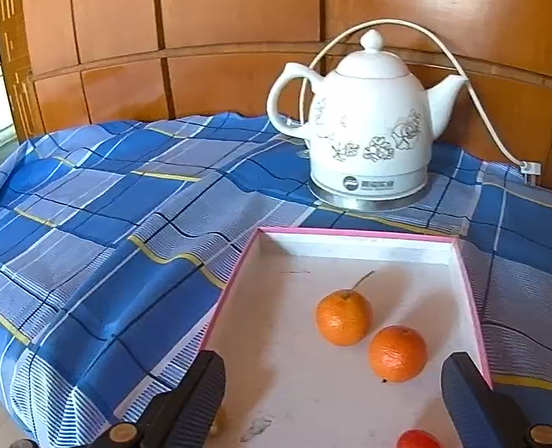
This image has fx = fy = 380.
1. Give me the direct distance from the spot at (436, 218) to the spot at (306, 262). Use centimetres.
About 15.9 cm
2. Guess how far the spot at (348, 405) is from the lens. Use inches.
About 8.8 in
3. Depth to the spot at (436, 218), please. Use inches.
About 15.5 in
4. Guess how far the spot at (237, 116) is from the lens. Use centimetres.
About 72.7 cm
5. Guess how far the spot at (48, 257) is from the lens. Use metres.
About 0.417 m
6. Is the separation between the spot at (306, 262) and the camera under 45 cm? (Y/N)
Y
